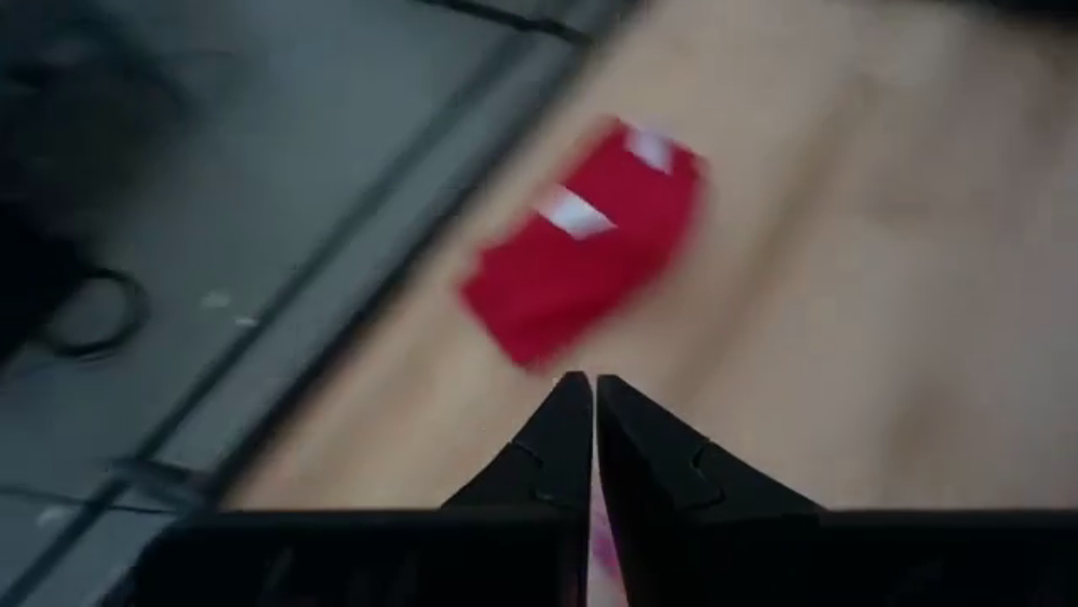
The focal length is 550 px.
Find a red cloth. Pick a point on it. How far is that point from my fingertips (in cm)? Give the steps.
Where the fingertips would meet: at (593, 404), depth ≈ 11.0 cm
Red cloth: at (593, 243), depth ≈ 42.1 cm
Ahead = object depth - fingertip depth = 42.1 - 11.0 = 31.1 cm
Right of the fingertips ≈ 2.9 cm
Down from the fingertips ≈ -6.9 cm
Distance = √(ahead² + right² + down²) = √(31.1² + 2.9² + (-6.9)²) = 32.0 cm
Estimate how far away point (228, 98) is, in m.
2.318
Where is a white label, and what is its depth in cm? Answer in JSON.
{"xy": [570, 211], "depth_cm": 47.7}
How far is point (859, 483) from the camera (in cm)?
34.0
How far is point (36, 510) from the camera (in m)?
1.512
